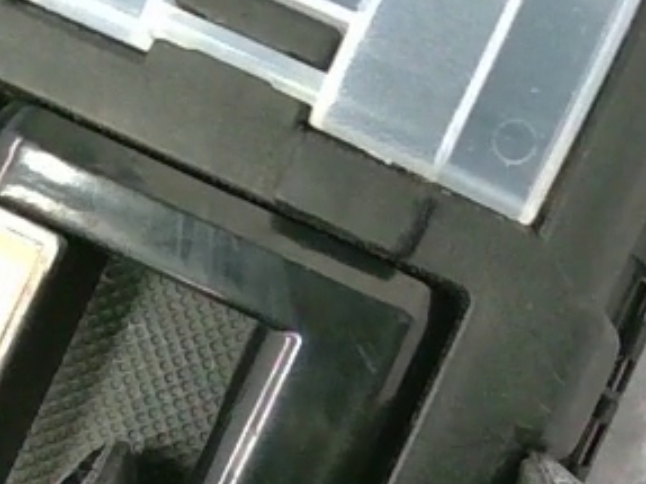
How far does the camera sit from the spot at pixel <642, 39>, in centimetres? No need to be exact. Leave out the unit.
14
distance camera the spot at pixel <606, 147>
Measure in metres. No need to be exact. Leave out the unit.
0.14
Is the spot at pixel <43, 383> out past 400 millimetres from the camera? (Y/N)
N.
